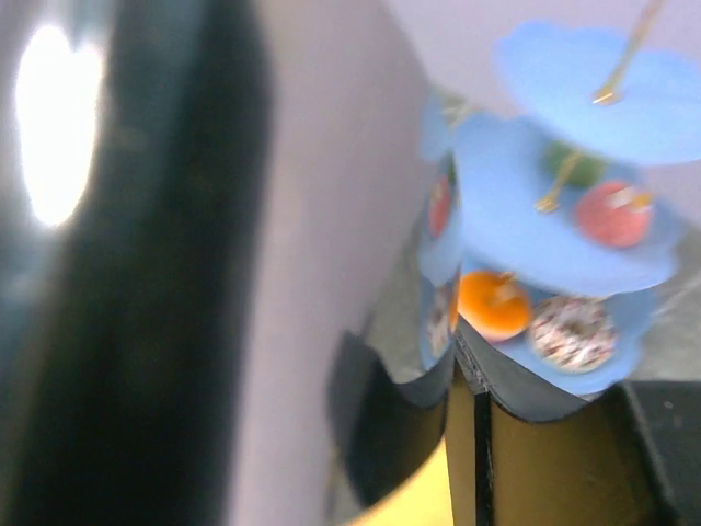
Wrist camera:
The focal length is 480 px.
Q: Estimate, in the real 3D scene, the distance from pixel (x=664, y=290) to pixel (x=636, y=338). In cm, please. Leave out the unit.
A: 9.0
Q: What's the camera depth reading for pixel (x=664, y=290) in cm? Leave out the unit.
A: 45.0
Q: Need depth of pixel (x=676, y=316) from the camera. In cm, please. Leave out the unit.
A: 43.2
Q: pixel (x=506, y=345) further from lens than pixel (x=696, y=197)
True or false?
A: False.
